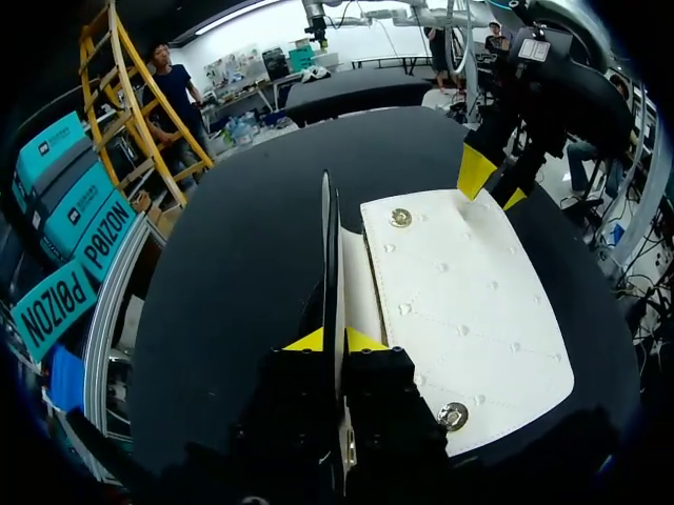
Q: What's the distance to the spot at pixel (477, 114) from the camera position? Give it in cm. Return JSON.
A: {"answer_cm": 128.4}
Q: What distance separates the spot at pixel (230, 399) from the camera? Give it in cm. Return JSON.
A: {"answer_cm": 16.9}
Q: Give me the difference in range between the spot at pixel (420, 121) and the spot at pixel (435, 390), the first being farther. Give it in cm. Return JSON.
A: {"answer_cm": 35.8}
Q: How far off is the spot at pixel (252, 263) from whoever took this picture? Give it in cm. Return JSON.
A: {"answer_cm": 28.0}
Q: need distance the spot at pixel (477, 114) to the spot at pixel (420, 121)
Give it in cm. Return JSON.
A: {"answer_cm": 147.8}
Q: Guess how far the spot at pixel (203, 299) is from the lens. Give it in cm. Return JSON.
A: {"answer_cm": 26.0}
Q: What's the z-distance of the spot at pixel (257, 254) from the camera? Give it in cm. Return JSON.
A: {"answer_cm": 28.8}
